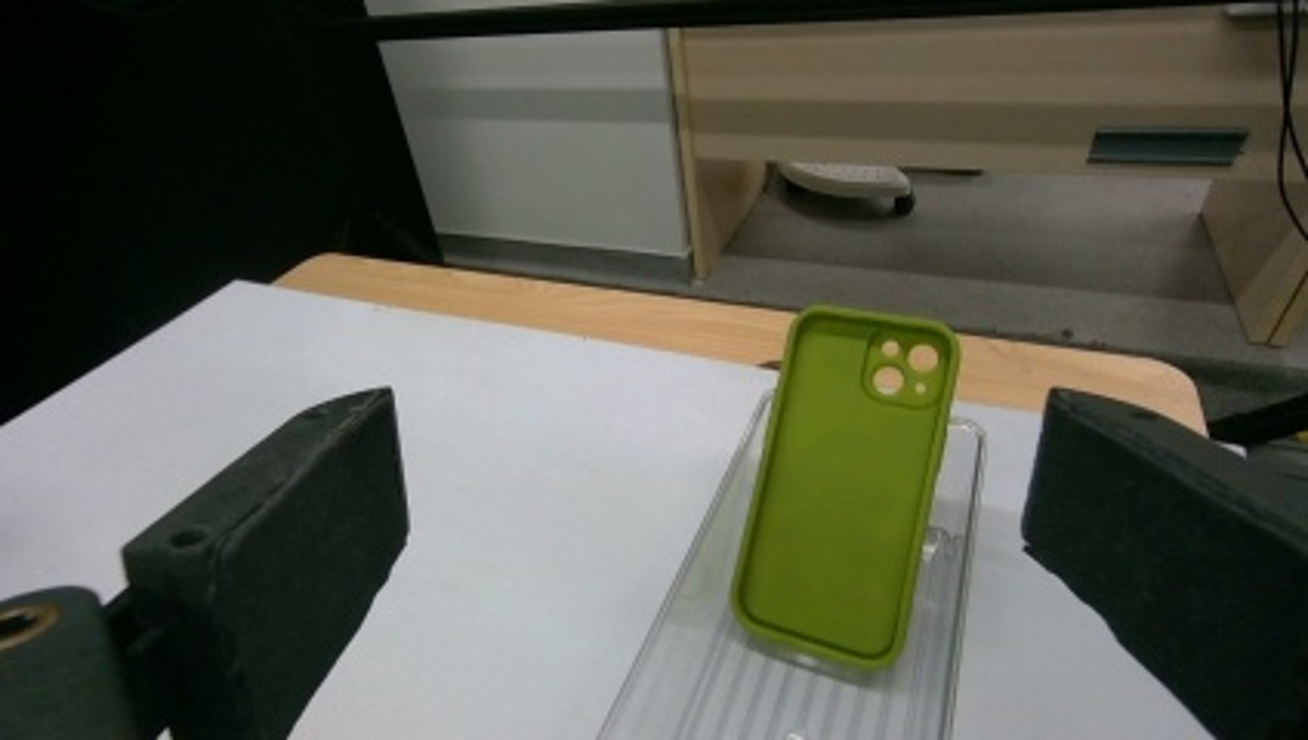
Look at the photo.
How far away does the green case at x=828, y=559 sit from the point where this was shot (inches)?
11.6

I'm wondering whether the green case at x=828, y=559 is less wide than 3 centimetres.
no

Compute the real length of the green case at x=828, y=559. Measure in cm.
15.2

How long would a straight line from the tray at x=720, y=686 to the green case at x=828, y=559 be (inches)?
2.8

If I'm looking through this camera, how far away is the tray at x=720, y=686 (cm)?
28.8

